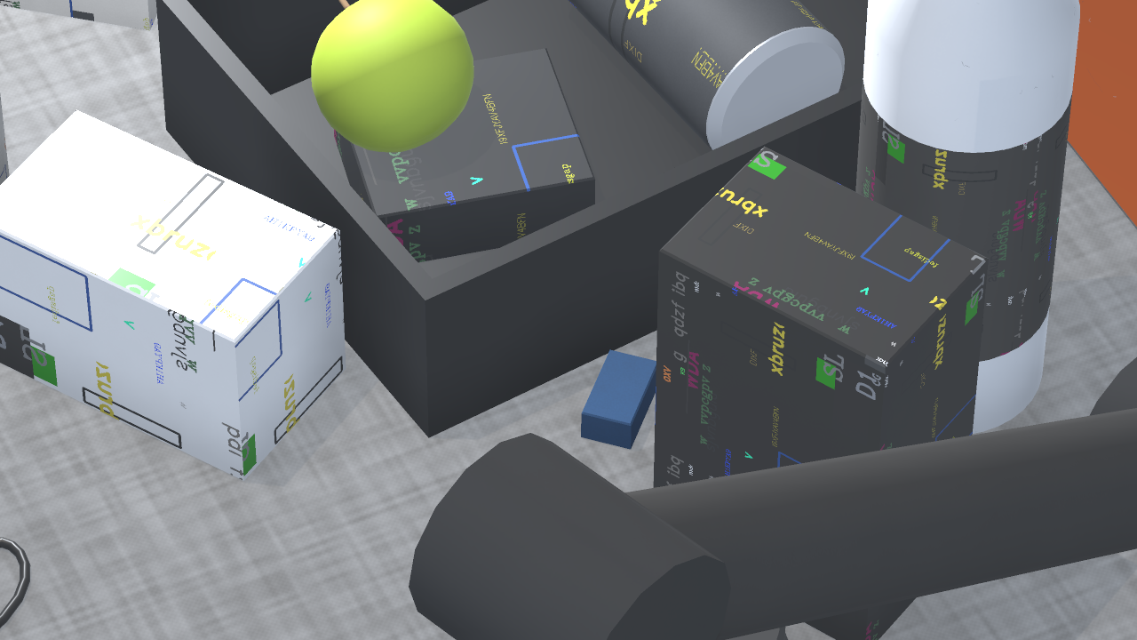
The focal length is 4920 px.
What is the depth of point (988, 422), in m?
1.867
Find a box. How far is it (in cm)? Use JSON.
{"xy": [481, 166], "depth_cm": 192.1}
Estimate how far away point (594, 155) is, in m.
1.969
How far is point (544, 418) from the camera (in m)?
1.874
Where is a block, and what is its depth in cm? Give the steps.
Pixel: (619, 400)
Edges: (592, 387), (647, 411)
Apparent span = √((647 − 592)² + (411 − 387)²) = 60 px
Physical span ≈ 2.3 cm
Depth = focal length × physical span ÷ apparent span = 4920 × 2.3 ÷ 60 = 188.6 cm
